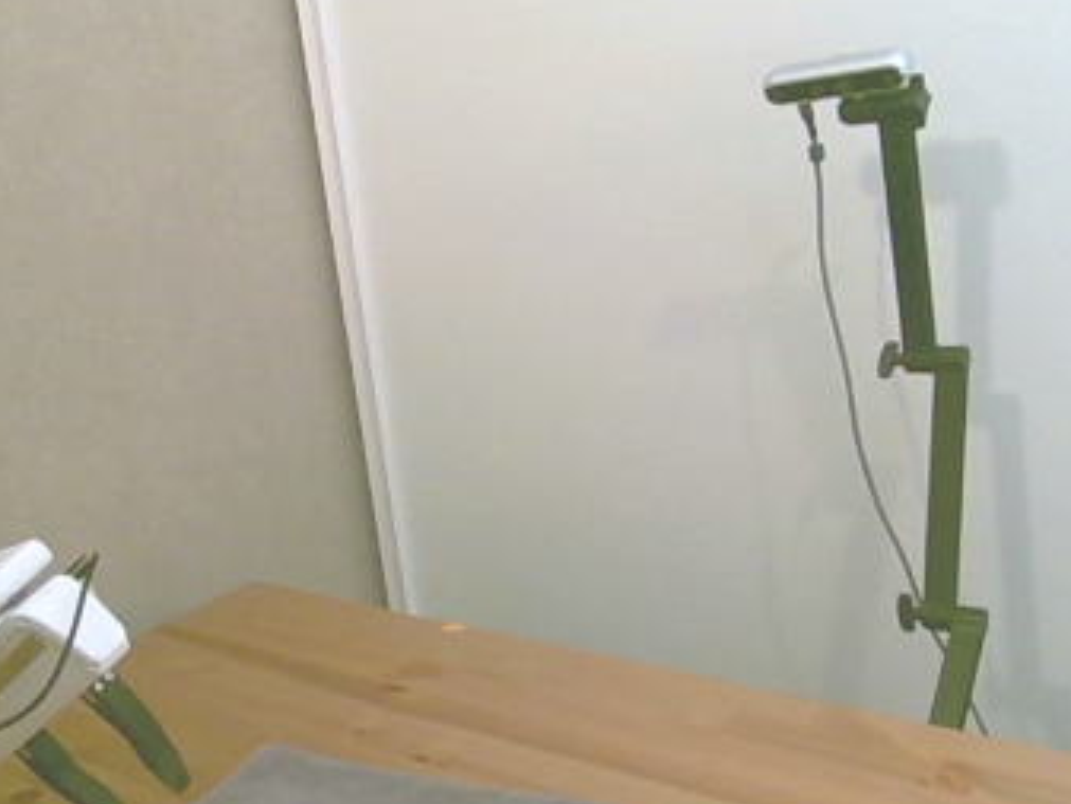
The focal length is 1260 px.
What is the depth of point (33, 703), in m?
0.89
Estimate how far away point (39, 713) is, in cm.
89.3
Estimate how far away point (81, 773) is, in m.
0.94
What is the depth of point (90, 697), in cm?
87.1
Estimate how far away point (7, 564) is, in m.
0.85
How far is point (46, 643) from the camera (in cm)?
85.1
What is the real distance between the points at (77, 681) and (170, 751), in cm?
8.7
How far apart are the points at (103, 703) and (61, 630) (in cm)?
6.8
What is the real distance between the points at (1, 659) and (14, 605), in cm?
6.9
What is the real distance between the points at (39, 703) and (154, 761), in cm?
9.1
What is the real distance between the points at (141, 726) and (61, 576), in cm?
12.0
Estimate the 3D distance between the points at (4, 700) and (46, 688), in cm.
5.0
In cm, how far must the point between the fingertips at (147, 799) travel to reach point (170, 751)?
5.4
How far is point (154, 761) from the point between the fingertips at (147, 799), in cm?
5.7
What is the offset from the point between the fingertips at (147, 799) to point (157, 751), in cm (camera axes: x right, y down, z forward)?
1.5, -4.3, -3.5
